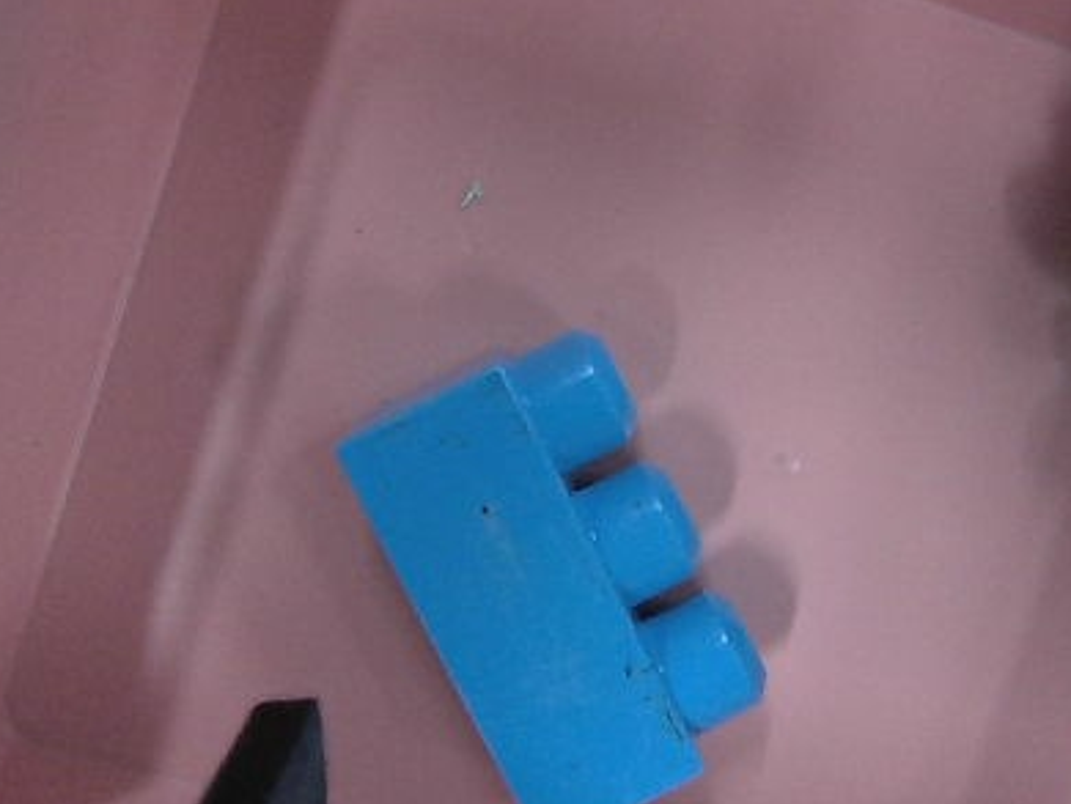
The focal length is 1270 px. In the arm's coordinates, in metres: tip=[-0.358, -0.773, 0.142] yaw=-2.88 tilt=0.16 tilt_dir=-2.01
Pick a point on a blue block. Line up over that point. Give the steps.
Blue block: pixel (525, 569)
Going straight down, the gripper lands at: (634, 541)
Gap right in the image ≈ -0.023 m
Gap up in the image ≈ -0.004 m
Image right, in the arm's axes = (cos(yaw), sin(yaw)) = (cos(-2.88), sin(-2.88)) = (-0.966, -0.259)
Image up, in the arm's axes = (-sin(yaw), cos(yaw)) = (0.259, -0.966)
Move = gap right × image right + gap up × image up = -0.023 × (-0.966, -0.259) + (-0.004) × (0.259, -0.966) = (0.021, 0.010) m
New position = tip + move = (-0.358, -0.773) + (0.021, 0.010) = (-0.337, -0.763) m
Distance to move = √(0.021² + 0.010²) = 0.023 m
Lined up before moving (within 0.02 m)? 0.023 ≥ 0.02, so no
